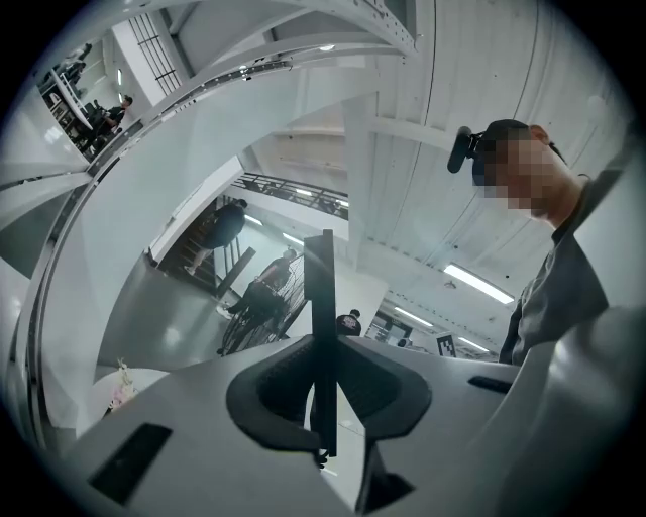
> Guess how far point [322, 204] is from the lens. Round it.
3.9 metres
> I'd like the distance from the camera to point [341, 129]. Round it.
4.0 metres
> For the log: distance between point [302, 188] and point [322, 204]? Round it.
0.9 metres
